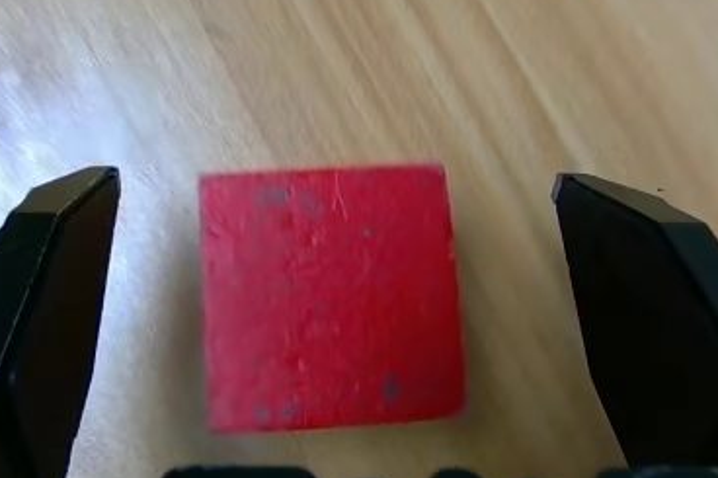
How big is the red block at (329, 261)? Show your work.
Actual span ≈ 4.0 cm
Edges: (326, 171), (337, 424)
Span in the image = √((337 - 326)² + (424 - 171)²) = 253 px
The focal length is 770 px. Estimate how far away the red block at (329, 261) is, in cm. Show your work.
Depth = focal length · actual span / span in the image = 770 · 4.0 / 253 = 12.2 cm
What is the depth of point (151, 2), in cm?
17.2
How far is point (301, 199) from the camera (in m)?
0.125
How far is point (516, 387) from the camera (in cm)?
15.3
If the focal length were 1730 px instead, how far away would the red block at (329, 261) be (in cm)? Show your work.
Depth = focal length · actual span / span in the image = 1730 · 4.0 / 253 = 27.4 cm
